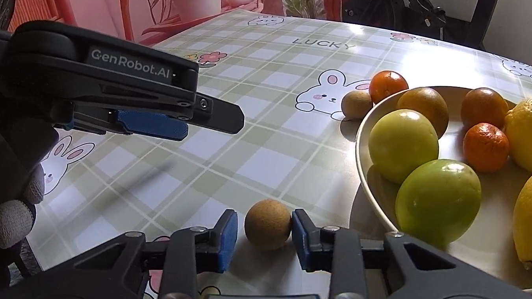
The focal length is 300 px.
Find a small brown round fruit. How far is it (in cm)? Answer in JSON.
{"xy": [267, 224], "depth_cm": 13.0}
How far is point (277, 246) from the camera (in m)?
0.138
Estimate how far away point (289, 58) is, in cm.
36.7
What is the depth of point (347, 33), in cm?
42.7
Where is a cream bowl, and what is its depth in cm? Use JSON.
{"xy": [363, 135], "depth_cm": 18.9}
